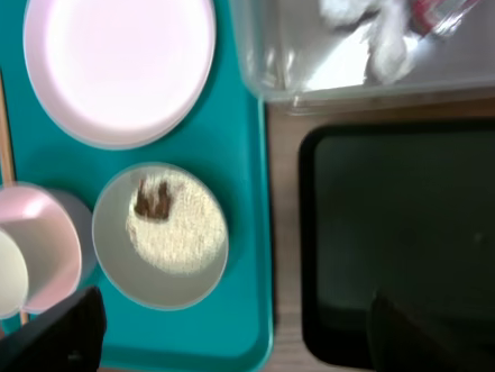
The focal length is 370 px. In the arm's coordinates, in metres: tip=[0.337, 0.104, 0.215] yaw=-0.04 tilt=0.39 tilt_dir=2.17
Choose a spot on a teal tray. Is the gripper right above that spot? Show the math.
Teal tray: at (209, 338)
Going straight down, the gripper lands at: (297, 183)
Gap right in the picture ≈ -0.079 m
Gap up in the picture ≈ -0.154 m
Picture right, in the arm's axes = (cos(yaw), sin(yaw)) = (cos(-0.04), sin(-0.04)) = (0.999, -0.040)
Picture up, in the arm's axes = (-sin(yaw), cos(yaw)) = (0.040, 0.999)
Move = gap right * picture right + gap up * picture up = -0.079 * (0.999, -0.040) + (-0.154) * (0.040, 0.999) = (-0.085, -0.151) m
New position = tip + move = (0.337, 0.104) + (-0.085, -0.151) = (0.252, -0.047) m
Distance to move = sqrt((-0.085)^2 + (-0.151)^2) = 0.173 m
Lined up (within 0.02 m)? 0.173 >= 0.02, so no
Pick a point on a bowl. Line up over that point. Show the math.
Bowl: at (162, 290)
Going straight down, the gripper lands at: (297, 183)
Gap right in the picture ≈ -0.115 m
Gap up in the picture ≈ -0.099 m
Picture right, in the arm's axes = (cos(yaw), sin(yaw)) = (cos(-0.04), sin(-0.04)) = (0.999, -0.040)
Picture up, in the arm's axes = (-sin(yaw), cos(yaw)) = (0.040, 0.999)
Move = gap right * picture right + gap up * picture up = -0.115 * (0.999, -0.040) + (-0.099) * (0.040, 0.999) = (-0.119, -0.094) m
New position = tip + move = (0.337, 0.104) + (-0.119, -0.094) = (0.218, 0.010) m
Distance to move = sqrt((-0.119)^2 + (-0.094)^2) = 0.152 m
Already lined up (within 0.02 m)? 0.152 >= 0.02, so no
